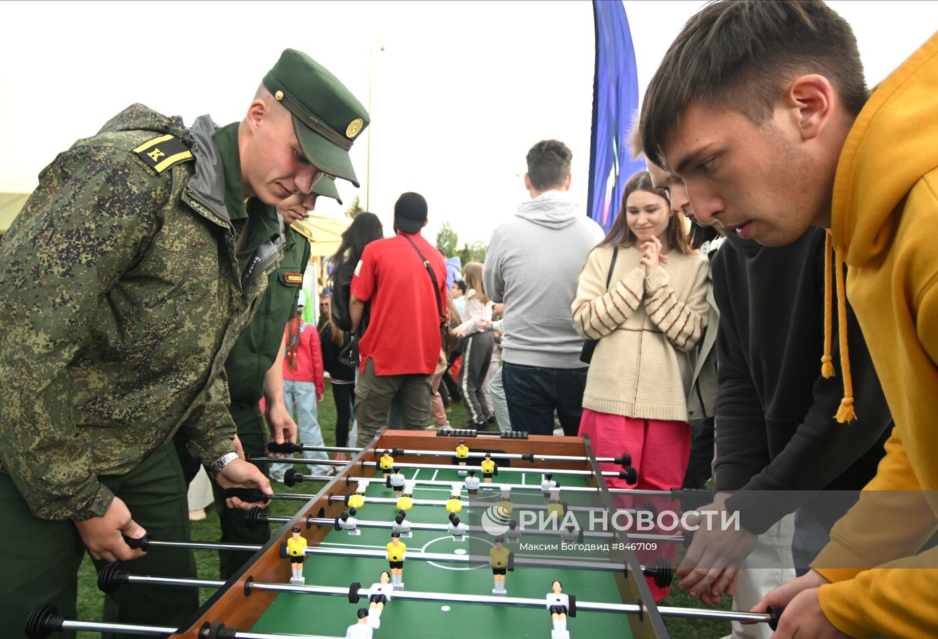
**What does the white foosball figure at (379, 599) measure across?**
3 cm.

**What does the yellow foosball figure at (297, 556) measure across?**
3 cm.

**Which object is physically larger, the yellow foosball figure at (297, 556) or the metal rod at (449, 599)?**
The metal rod.

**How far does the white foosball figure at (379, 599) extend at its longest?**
9 cm.

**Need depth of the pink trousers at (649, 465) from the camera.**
204 cm.

